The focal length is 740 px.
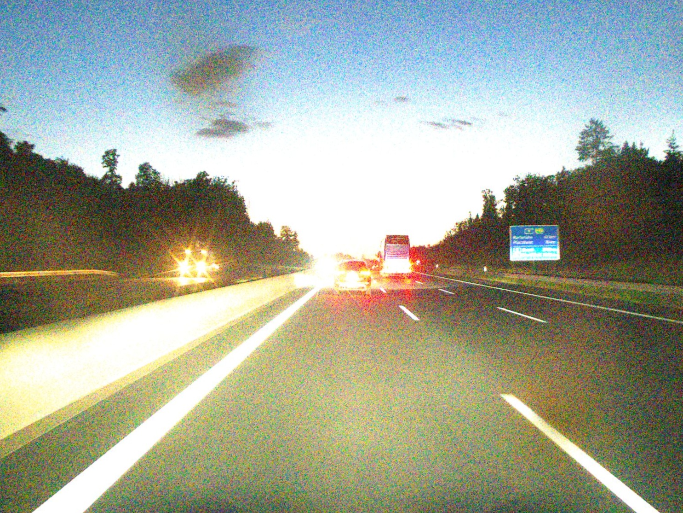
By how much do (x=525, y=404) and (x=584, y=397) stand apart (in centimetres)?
95

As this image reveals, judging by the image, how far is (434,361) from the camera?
11.9 metres

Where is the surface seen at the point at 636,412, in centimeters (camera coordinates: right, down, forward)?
(314, 158, 781)

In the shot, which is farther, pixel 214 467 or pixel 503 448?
pixel 503 448

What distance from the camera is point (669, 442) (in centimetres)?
655

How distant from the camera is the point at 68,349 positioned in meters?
8.33

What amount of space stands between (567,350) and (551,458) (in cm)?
792

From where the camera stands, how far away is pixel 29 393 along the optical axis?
23.4 ft

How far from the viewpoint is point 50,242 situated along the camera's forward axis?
227ft

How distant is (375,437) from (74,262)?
65724 mm

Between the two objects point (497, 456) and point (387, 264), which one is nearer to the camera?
point (497, 456)

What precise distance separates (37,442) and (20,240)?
205 ft

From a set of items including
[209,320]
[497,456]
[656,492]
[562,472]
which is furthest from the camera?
[209,320]

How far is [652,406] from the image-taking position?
8235 millimetres

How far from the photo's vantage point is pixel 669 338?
16.1m

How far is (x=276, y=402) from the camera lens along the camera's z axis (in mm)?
8243

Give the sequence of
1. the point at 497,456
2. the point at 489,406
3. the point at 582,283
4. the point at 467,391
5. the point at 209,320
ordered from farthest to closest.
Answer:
the point at 582,283 > the point at 209,320 > the point at 467,391 > the point at 489,406 > the point at 497,456

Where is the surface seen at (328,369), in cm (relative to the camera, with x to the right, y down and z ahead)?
(-19, 156, 1078)

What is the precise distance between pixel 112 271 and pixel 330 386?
69101 millimetres

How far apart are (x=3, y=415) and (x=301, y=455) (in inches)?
103

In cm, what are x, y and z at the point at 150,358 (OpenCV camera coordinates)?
(-280, 142, 1097)

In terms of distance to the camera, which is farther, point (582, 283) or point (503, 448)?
point (582, 283)

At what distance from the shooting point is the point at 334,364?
11.4 m
